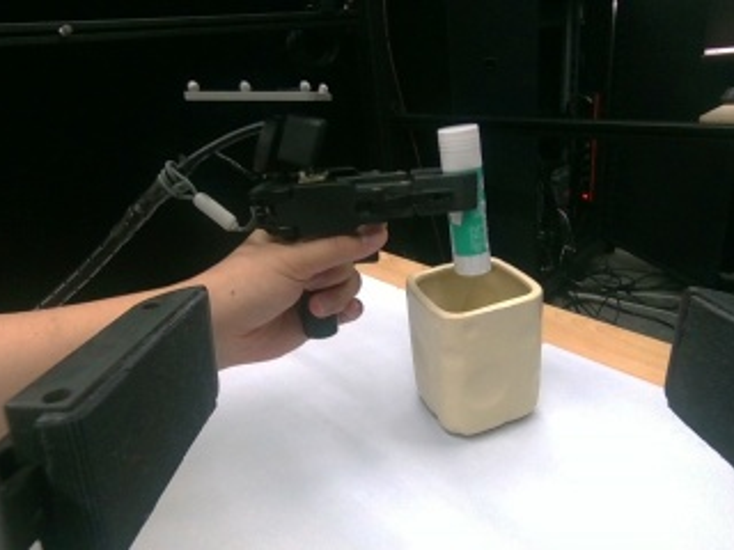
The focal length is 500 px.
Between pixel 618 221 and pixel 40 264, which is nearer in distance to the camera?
pixel 40 264

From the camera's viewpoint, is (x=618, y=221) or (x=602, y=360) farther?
(x=618, y=221)

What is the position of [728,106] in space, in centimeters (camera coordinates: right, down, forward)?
(84.8, -39.6, 113.0)

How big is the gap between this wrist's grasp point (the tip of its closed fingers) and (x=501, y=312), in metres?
0.23

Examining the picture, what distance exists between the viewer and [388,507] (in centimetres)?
32.0

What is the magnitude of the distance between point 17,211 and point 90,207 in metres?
0.13

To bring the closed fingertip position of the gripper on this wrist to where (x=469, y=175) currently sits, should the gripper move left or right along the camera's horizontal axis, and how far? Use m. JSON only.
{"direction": "right", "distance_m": 0.050}

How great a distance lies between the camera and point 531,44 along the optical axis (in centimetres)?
145.5

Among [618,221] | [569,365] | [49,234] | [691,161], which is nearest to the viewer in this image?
[569,365]

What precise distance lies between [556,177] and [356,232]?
6.220 ft

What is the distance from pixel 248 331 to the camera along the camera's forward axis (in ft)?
1.01

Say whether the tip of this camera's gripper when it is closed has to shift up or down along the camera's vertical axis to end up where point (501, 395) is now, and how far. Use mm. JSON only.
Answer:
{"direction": "down", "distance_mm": 80}

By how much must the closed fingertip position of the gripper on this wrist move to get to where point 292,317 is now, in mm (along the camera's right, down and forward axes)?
(-62, 22, 223)

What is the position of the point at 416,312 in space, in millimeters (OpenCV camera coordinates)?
(36, 27, 359)

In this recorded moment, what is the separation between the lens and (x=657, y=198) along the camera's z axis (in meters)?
1.75

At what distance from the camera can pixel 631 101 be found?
5.799ft

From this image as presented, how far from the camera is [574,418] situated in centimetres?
37.3

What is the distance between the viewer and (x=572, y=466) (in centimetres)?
33.1

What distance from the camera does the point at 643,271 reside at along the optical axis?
6.604ft

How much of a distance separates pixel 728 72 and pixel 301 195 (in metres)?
1.68

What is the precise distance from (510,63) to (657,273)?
112.5cm

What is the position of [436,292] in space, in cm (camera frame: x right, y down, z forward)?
(5.6, 1.4, 39.4)

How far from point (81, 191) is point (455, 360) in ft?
3.20

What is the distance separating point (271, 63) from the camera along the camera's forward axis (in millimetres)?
1199

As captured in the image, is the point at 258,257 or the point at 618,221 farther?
the point at 618,221

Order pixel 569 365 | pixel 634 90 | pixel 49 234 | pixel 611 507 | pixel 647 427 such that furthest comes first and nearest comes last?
pixel 634 90
pixel 49 234
pixel 569 365
pixel 647 427
pixel 611 507

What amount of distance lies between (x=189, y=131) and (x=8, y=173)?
35.1cm
